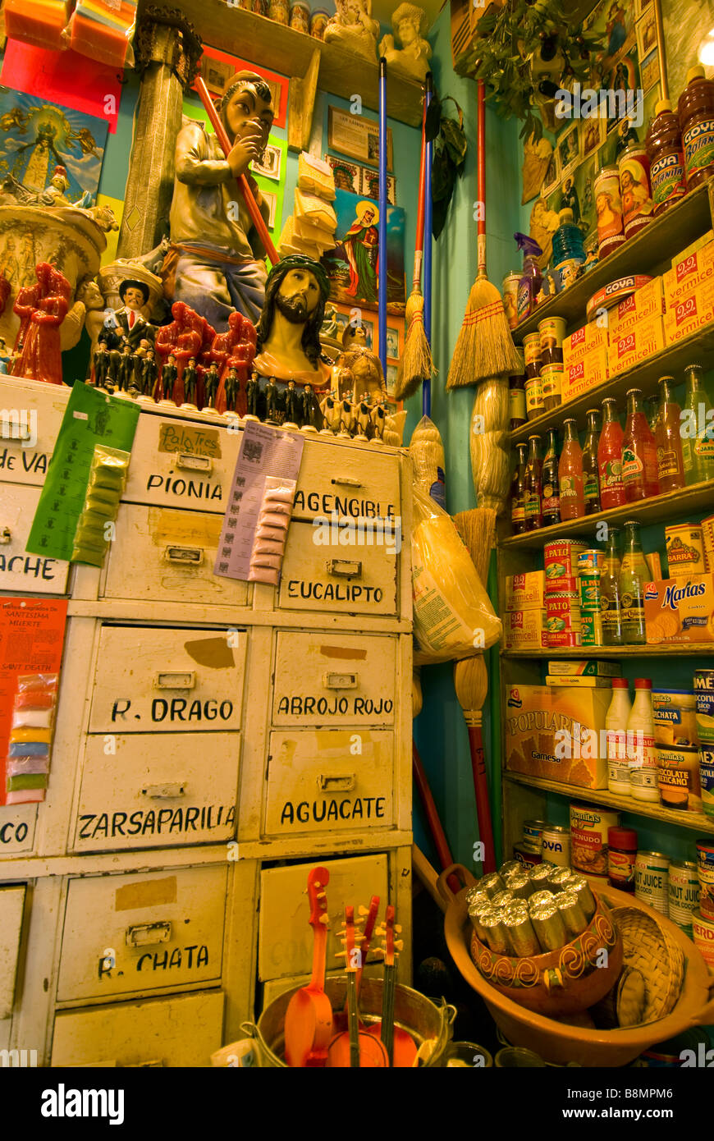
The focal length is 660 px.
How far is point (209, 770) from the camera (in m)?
1.019
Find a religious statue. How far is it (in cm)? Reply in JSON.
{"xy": [221, 208], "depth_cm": 155.2}
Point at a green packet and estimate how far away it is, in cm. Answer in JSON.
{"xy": [78, 464], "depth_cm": 101.0}
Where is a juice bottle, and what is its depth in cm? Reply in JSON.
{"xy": [643, 744], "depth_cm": 126.1}
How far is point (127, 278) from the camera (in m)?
1.397
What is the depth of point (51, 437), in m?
1.006
